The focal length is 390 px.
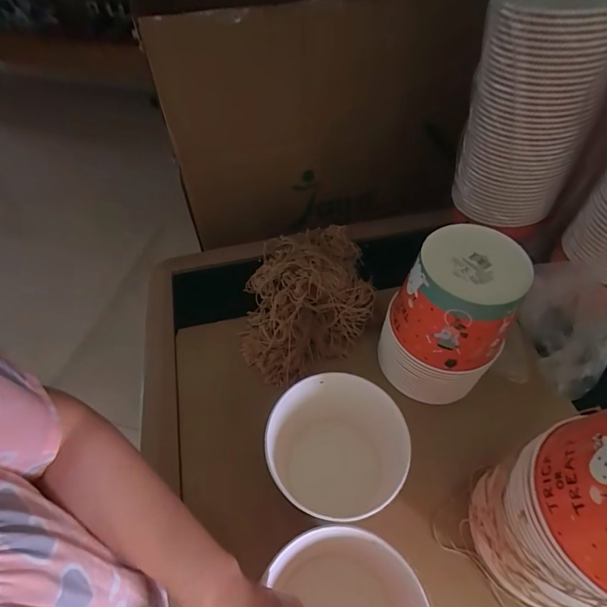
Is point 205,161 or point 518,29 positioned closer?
point 518,29

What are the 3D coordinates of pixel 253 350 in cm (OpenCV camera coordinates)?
(-8.4, 7.8, 65.1)

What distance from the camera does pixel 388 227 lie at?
2.701ft

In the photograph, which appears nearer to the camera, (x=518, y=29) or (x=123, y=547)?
(x=123, y=547)

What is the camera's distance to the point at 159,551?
1.055 ft

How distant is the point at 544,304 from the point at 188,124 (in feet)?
3.19

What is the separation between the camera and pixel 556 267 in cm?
57.5

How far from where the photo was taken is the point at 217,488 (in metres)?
0.53

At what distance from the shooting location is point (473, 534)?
484mm

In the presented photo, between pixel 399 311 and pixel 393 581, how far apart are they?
12.80 inches

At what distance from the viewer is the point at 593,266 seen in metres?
0.56

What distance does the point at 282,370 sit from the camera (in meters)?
0.62

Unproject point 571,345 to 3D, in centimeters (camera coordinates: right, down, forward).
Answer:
(38.7, 6.1, 56.1)

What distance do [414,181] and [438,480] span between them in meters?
0.79

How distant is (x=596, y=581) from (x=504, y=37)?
561 millimetres

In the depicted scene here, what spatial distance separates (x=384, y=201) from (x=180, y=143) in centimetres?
64.6

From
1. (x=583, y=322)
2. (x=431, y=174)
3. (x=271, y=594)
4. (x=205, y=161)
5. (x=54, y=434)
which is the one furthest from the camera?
(x=205, y=161)

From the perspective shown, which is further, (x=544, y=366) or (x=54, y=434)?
(x=544, y=366)

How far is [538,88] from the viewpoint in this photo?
469mm

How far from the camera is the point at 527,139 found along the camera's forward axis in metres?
0.52

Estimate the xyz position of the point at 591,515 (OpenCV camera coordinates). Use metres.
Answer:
(0.223, 0.164, 0.301)

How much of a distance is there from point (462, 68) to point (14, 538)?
899 mm

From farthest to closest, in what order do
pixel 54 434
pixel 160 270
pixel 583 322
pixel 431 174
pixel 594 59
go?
pixel 431 174
pixel 160 270
pixel 583 322
pixel 594 59
pixel 54 434
